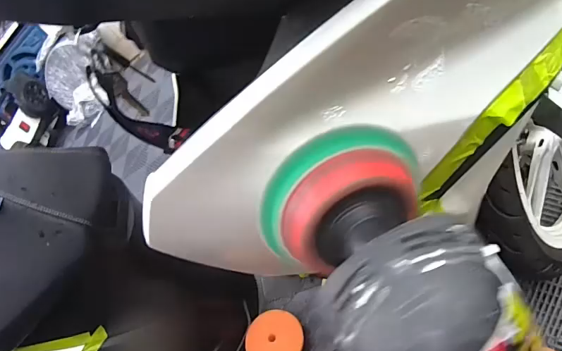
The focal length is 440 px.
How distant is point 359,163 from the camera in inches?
7.83

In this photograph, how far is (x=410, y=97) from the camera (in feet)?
0.678

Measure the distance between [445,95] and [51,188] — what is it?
17.32 inches

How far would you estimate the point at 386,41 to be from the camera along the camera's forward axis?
17.6cm

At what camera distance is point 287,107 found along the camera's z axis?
0.194 meters

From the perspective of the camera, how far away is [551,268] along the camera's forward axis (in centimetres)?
55.0

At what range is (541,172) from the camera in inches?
22.67

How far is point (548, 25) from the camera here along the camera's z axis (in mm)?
213

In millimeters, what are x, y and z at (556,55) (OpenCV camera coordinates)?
(167, -73, 219)

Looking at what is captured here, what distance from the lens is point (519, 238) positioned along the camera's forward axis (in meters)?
0.503

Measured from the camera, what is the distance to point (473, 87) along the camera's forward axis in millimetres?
210

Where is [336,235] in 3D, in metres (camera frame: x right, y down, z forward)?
(0.025, 0.028, 0.199)

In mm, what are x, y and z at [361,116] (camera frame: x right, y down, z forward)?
(38, -29, 205)
